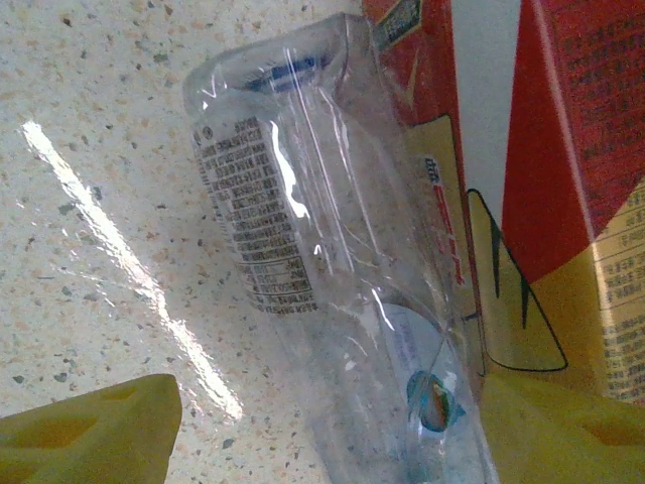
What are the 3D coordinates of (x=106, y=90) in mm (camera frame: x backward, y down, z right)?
(-113, -45, -63)

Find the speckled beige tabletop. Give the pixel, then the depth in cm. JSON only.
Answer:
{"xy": [91, 151], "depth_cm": 11.6}

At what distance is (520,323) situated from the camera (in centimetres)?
9.4

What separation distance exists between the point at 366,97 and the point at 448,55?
1.62 inches

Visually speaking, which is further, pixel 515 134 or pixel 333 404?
pixel 333 404

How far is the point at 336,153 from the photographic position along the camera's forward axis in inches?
4.78

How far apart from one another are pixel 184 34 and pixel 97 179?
5.0cm

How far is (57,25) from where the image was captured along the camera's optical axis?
108 millimetres

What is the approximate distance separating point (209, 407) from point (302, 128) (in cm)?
10.3

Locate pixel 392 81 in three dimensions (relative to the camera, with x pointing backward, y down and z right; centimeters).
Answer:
(-10.7, -4.5, 1.9)

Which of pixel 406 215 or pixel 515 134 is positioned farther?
pixel 406 215

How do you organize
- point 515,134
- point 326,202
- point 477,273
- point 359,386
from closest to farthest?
point 515,134 < point 477,273 < point 326,202 < point 359,386

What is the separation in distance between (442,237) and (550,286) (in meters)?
0.03

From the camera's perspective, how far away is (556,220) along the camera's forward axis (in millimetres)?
79

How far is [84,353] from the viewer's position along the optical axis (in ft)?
0.43

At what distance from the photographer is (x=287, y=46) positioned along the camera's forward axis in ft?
0.38

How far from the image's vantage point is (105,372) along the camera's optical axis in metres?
0.13

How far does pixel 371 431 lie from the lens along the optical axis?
0.506 ft
